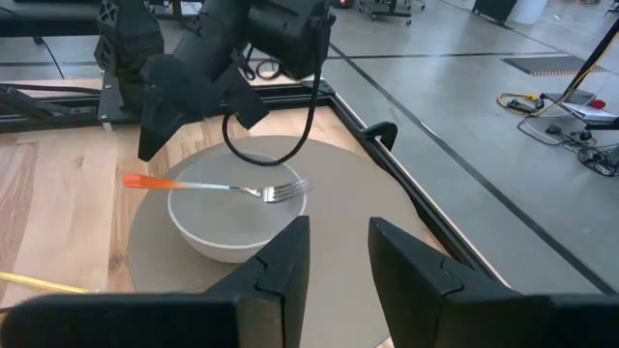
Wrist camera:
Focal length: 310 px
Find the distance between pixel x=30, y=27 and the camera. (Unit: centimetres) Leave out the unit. 69.2
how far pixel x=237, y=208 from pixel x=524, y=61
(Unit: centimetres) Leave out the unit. 427.2
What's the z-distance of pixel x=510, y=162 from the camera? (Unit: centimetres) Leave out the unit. 214.2
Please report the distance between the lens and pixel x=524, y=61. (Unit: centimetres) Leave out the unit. 357.3
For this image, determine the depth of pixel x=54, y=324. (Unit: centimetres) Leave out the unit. 3.7
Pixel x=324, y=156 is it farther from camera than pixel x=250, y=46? Yep.
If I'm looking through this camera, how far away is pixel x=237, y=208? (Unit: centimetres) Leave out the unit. 41.1
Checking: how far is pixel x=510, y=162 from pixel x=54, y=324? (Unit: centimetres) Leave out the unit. 252.7
